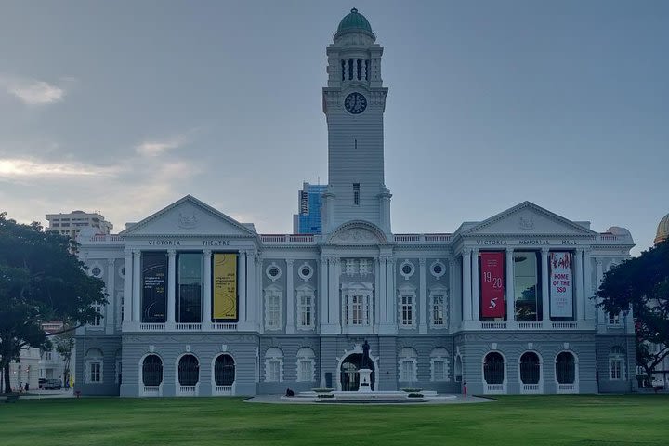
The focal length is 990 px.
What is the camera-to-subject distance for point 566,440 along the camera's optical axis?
3472 centimetres

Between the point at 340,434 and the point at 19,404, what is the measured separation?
37336 mm

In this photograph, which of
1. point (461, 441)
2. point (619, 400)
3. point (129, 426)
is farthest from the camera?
point (619, 400)

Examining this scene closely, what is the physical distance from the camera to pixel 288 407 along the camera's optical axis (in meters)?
57.8

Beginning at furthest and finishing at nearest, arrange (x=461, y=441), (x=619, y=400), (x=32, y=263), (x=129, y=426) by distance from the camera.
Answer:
(x=32, y=263), (x=619, y=400), (x=129, y=426), (x=461, y=441)

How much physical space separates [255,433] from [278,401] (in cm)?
2776

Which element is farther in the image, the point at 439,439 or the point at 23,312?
the point at 23,312

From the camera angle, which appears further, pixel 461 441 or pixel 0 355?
pixel 0 355

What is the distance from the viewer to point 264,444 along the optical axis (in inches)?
1339

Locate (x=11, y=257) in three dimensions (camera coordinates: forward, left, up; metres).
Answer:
(76.75, 25.12, -2.71)

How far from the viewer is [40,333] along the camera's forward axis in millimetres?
76250

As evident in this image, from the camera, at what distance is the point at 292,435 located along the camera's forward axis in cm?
3753

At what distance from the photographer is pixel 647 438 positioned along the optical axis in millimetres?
35719

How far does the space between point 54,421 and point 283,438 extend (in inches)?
654

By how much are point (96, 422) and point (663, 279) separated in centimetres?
5010

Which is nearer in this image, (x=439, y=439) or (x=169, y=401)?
(x=439, y=439)

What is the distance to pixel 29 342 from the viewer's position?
7756 cm

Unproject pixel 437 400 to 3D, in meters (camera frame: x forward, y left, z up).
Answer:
(66.31, -6.90, -11.96)

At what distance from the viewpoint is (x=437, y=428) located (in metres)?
40.0

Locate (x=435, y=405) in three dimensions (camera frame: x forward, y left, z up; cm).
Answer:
(6034, -617, -1117)

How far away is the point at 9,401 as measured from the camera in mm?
70938

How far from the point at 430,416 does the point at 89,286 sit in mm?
39718

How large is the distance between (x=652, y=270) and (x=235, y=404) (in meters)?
37.0
